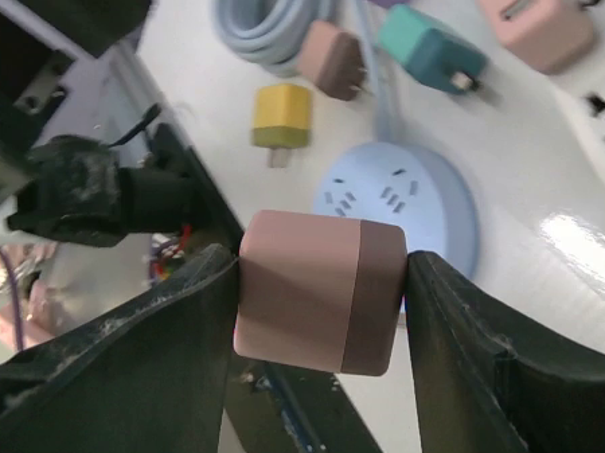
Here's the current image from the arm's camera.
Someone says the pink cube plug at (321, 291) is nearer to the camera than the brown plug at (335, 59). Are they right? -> yes
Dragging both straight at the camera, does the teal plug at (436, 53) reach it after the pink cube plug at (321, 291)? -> yes
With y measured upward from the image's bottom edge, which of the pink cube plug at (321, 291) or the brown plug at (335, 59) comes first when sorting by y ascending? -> the pink cube plug
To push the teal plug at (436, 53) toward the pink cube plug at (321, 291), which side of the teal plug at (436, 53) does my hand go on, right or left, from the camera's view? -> right
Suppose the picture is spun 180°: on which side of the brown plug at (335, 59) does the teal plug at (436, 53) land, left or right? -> left
